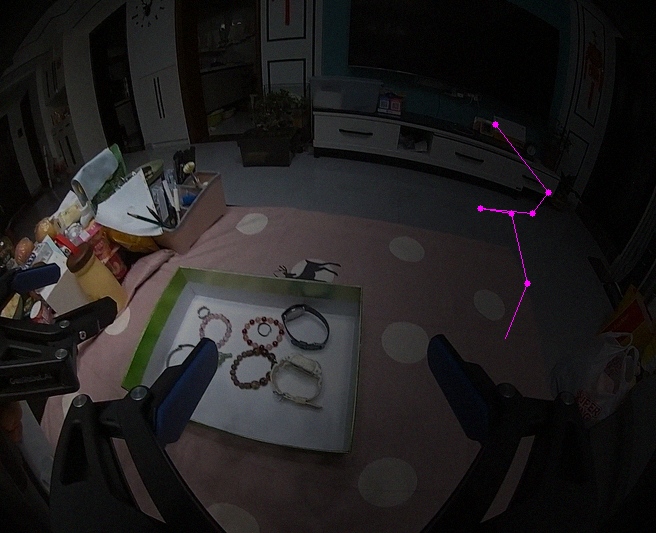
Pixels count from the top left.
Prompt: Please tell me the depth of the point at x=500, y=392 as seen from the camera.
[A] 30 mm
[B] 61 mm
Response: B

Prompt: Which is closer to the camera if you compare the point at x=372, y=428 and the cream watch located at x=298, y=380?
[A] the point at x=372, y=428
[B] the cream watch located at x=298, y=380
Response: A

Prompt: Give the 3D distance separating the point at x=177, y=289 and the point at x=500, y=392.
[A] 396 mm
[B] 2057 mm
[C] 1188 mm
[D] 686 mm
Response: A

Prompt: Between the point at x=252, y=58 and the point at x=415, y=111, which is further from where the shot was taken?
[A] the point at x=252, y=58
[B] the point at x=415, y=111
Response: A

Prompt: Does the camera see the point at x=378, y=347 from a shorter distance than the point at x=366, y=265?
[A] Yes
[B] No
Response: A

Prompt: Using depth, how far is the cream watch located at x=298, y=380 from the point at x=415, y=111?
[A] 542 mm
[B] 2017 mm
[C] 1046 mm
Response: B

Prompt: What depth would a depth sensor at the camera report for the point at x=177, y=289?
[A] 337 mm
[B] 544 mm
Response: A

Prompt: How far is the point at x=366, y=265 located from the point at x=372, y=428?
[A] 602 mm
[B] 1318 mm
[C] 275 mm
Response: C

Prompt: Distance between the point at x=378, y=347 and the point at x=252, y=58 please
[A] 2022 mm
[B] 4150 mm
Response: B

